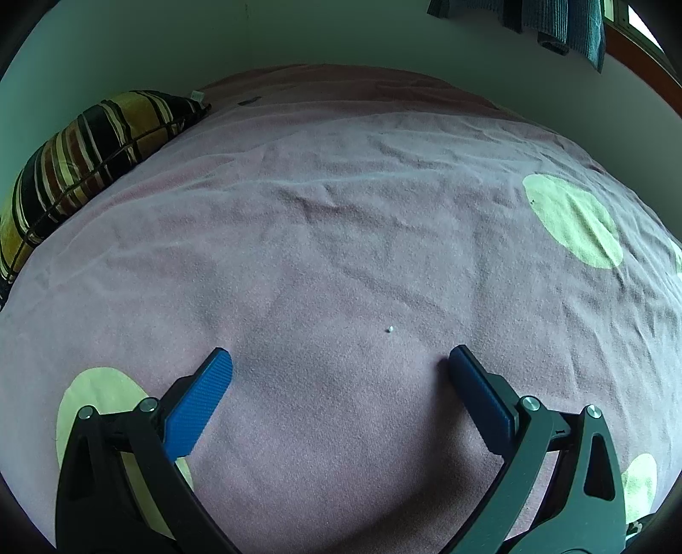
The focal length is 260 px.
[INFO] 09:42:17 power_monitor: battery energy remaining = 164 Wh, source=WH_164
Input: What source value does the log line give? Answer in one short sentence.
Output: The source value in the log line is WH_164.
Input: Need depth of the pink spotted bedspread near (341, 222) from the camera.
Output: It's roughly 5.3 inches from the lens.
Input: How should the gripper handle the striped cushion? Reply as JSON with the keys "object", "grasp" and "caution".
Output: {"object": "striped cushion", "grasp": "pinch a corner or edge of the fabric", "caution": "lift it gently so the cover below isn't dragged along"}
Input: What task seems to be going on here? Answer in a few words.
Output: Possibly smoothing or making a bed.
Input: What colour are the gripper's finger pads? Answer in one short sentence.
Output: The gripper's finger pads are blue.
